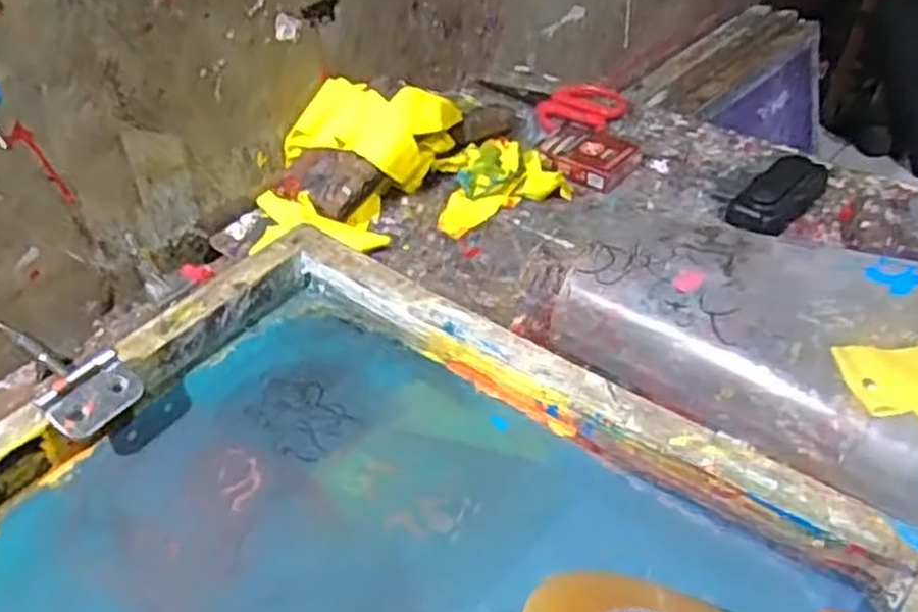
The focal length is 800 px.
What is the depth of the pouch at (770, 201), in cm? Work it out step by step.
Edges: (742, 230), (817, 162)
Real size ≈ 9.1 cm
Apparent size = sqrt((817 - 742)^2 + (230 - 162)^2) = 101 px
Depth = focal length * real size / apparent size = 800 * 9.1 / 101 = 72.1 cm
